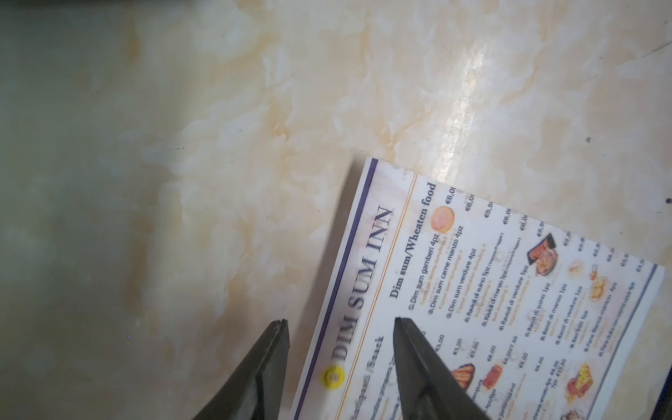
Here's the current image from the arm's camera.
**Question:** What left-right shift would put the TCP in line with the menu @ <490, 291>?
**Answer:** right by 3.5 inches

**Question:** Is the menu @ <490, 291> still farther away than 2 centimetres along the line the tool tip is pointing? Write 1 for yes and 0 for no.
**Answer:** 1

